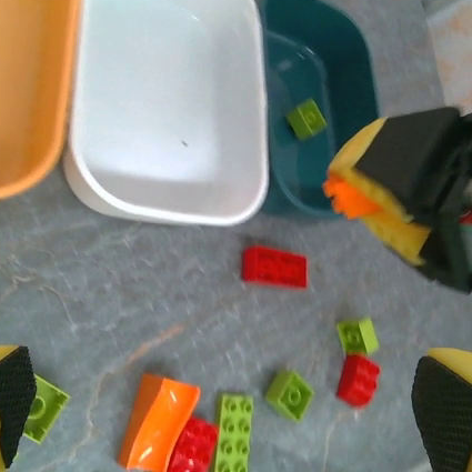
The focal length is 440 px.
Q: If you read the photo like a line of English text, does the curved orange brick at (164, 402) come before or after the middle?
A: Before.
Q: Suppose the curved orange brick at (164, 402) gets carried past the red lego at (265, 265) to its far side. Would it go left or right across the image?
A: Right.
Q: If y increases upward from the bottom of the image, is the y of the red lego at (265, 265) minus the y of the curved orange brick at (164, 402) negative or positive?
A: Positive.
